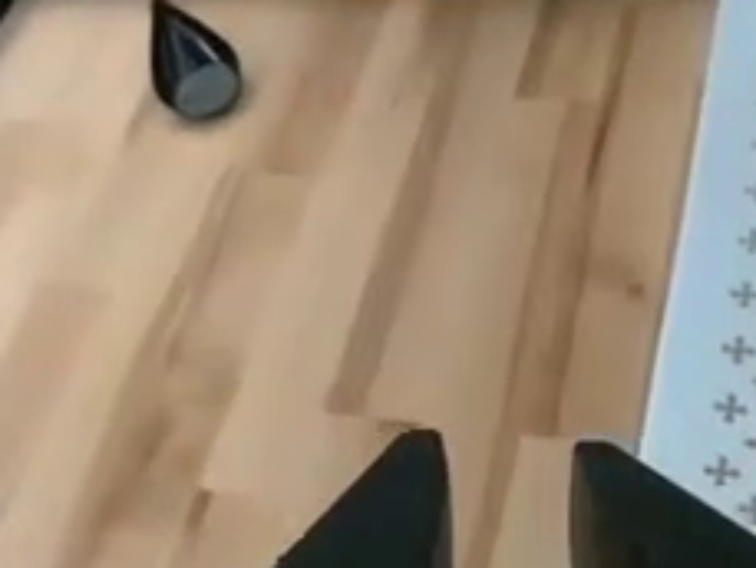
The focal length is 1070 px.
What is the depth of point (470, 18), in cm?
58.0
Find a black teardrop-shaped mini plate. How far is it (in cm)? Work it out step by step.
Location: (193, 54)
Opposite edges: (150, 59), (236, 59)
Size in the image = 236 - 150 = 86 px
Physical size ~ 5.0 cm
Depth = focal length * physical size / size in the image = 1070 * 5.0 / 86 = 62.2 cm
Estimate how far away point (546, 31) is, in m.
0.56
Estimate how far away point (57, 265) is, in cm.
55.0
